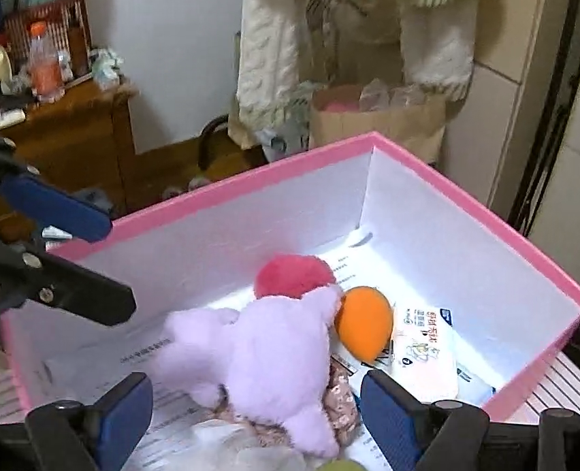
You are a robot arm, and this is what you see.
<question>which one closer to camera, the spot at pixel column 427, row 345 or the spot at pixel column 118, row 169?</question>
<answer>The spot at pixel column 427, row 345</answer>
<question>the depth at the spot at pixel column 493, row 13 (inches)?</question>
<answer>41.3 in</answer>
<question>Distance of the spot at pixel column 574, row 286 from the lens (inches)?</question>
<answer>10.4 in</answer>
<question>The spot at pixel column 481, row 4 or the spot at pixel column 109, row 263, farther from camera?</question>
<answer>The spot at pixel column 481, row 4</answer>
